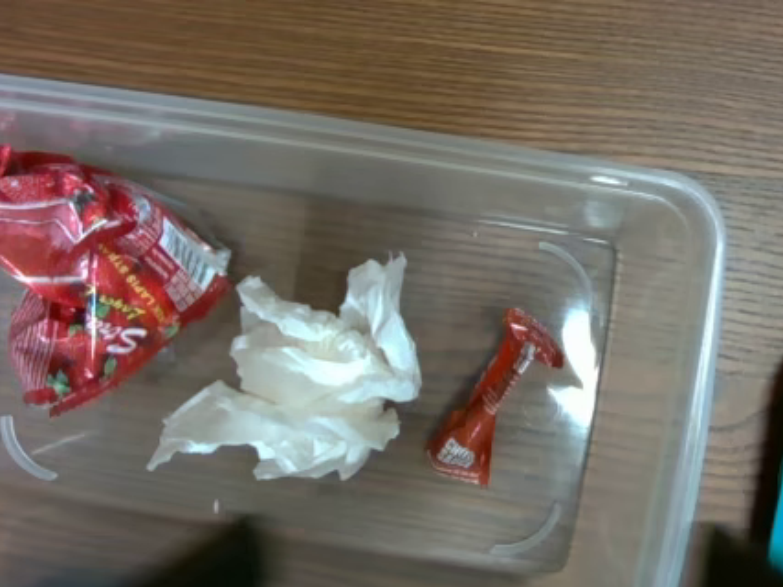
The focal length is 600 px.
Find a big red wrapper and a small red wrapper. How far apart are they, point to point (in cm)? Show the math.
Big red wrapper: pixel (77, 276), depth ≈ 25.1 cm
Small red wrapper: pixel (490, 404), depth ≈ 25.6 cm
Offset across the image ≈ 18.3 cm
Depth offset = 25.6 − 25.1 = 0.5 cm
Total distance = √(offset across the image² + depth offset²) = √(18.3² + 0.5²) = 18.3 cm
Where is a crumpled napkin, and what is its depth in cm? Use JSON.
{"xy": [307, 375], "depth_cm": 22.9}
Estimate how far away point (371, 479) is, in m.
0.281
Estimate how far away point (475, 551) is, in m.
0.282
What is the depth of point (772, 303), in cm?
26.4
